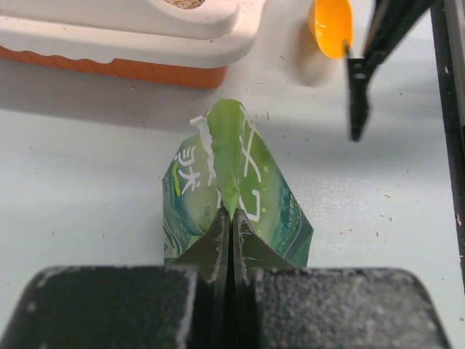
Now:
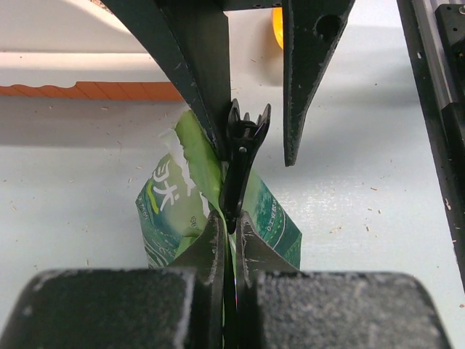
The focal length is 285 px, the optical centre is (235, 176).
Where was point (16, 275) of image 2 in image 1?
[34, 239]
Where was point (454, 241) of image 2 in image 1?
[461, 256]
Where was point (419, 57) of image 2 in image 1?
[446, 71]
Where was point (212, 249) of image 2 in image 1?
on the gripper
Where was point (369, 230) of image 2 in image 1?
[379, 236]
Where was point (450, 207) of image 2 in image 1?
[460, 223]
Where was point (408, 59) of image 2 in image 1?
[436, 73]
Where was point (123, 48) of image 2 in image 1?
[162, 30]
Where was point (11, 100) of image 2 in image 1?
[44, 71]
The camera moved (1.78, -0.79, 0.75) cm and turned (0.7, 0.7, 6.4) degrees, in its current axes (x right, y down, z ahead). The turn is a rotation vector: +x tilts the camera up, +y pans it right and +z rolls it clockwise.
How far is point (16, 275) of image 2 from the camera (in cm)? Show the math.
Same point in image 1: (34, 239)
Lens distortion: small
Corrected for the turn = (34, 239) rotated by (-0.7, -0.7, -6.4) degrees = (37, 266)
Disparity in x = 37 - 16 = 21 px
Pixels from centre = 37 - 235 = -198 px
Depth = (focal length * move right - pixels from centre * move ahead) / disparity = (285 * 1.78 - (-198) * 0.75) / 21 = (507.3 - (-148.5)) / 21 = 655.8 / 21 = 31.2 cm
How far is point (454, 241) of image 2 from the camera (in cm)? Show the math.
Same point in image 1: (461, 256)
Lens distortion: small
Corrected for the turn = (461, 256) rotated by (-0.7, -0.7, -6.4) degrees = (464, 234)
Disparity in x = 464 - 454 = 10 px
Pixels from centre = 464 - 235 = 229 px
Depth = (focal length * move right - pixels from centre * move ahead) / disparity = (285 * 1.78 - 229 * 0.75) / 10 = (507.3 - 171.75) / 10 = 335.55 / 10 = 33.6 cm
